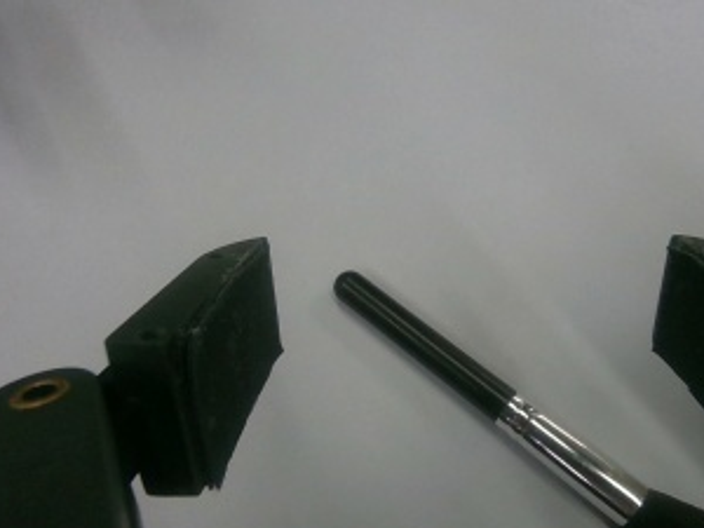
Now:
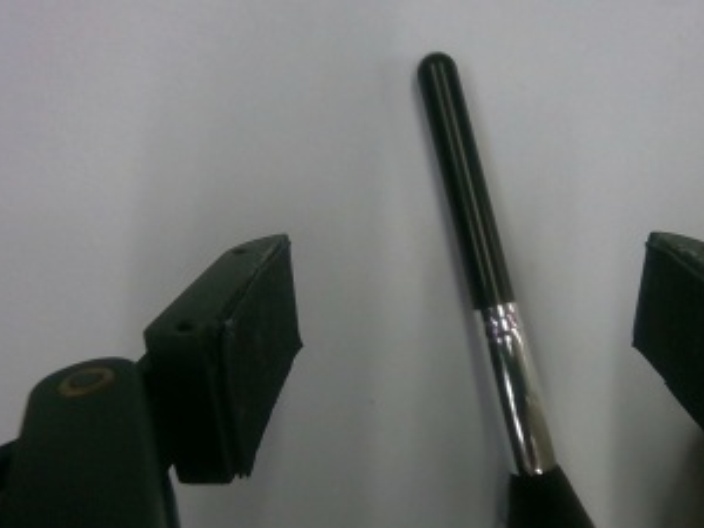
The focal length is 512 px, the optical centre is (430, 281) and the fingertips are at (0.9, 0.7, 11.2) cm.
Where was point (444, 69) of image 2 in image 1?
[353, 280]
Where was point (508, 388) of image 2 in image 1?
[567, 466]
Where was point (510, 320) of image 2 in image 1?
[525, 408]
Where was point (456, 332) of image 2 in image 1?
[489, 444]
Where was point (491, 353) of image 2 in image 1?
[532, 444]
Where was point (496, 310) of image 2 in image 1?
[509, 409]
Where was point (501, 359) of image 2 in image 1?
[541, 444]
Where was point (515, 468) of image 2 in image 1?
[621, 518]
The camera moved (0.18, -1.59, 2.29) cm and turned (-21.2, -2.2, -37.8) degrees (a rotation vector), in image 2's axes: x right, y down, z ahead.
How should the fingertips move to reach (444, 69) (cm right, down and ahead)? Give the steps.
Same point in image 1: (353, 280)
Lens distortion: small
With the camera's turn undone = (353, 280) rotated by (21.2, 2.2, 37.8) degrees = (448, 50)
Parallax in y = 50 − 69 = -19 px
Pixels from centre = 50 − 281 = -231 px
Depth = (focal length × move down − pixels from centre × move ahead) ÷ parallax = (512 × (-1.59) − (-231) × 2.29) ÷ (-19) = (-814.08 − (-528.99)) ÷ (-19) = -285.09 ÷ (-19) = 15.0 cm
Right of the camera = (x − centre x) × depth ÷ focal length = (444 − 430) × 15.0 ÷ 512 = 0.4 cm
Down from the camera = (y − centre y) × depth ÷ focal length = (69 − 281) × 15.0 ÷ 512 = -6.2 cm
Offset = (right, down, depth) − fingertips = (0.4, -6.2, 15.0) − (0.9, 0.7, 11.2) = (-0.5, -6.9, 3.8) cm
Would the fingertips close on that exact spot? no
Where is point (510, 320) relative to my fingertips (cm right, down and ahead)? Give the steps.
Same point in image 1: (525, 408)
Lens distortion: small
With the camera's turn undone = (525, 408) rotated by (21.2, 2.2, 37.8) degrees = (505, 266)
Parallax in y = 266 − 320 = -54 px
Pixels from centre = 266 − 281 = -15 px
Depth = (focal length × move down − pixels from centre × move ahead) ÷ parallax = (512 × (-1.59) − (-15) × 2.29) ÷ (-54) = (-814.08 − (-34.35)) ÷ (-54) = -779.73 ÷ (-54) = 14.4 cm
Right of the camera = (x − centre x) × depth ÷ focal length = (510 − 430) × 14.4 ÷ 512 = 2.2 cm
Down from the camera = (y − centre y) × depth ÷ focal length = (320 − 281) × 14.4 ÷ 512 = 1.1 cm
Offset = (right, down, depth) − fingertips = (2.2, 1.1, 14.4) − (0.9, 0.7, 11.2) = (1.3, 0.4, 3.2) cm
Would the fingertips close on that exact spot? no
